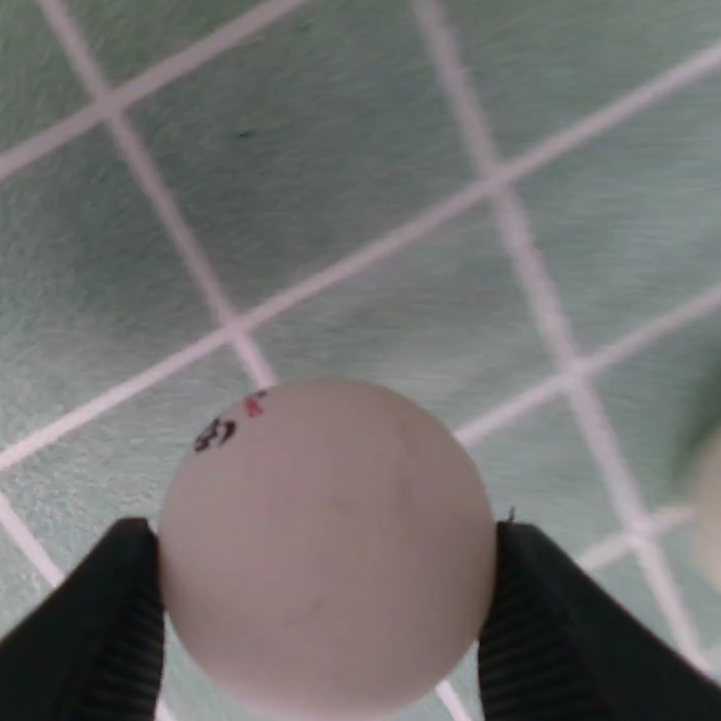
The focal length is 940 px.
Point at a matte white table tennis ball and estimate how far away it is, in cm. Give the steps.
Pixel: (328, 520)
Opposite edges: (160, 556), (494, 545)
Apparent size = √((494 - 160)² + (556 - 545)²) = 334 px
True size ≈ 3.6 cm
Depth = focal length · true size / apparent size = 940 · 3.6 / 334 = 10.1 cm
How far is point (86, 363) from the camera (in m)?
0.128
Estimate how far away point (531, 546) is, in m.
0.106
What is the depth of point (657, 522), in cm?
15.3
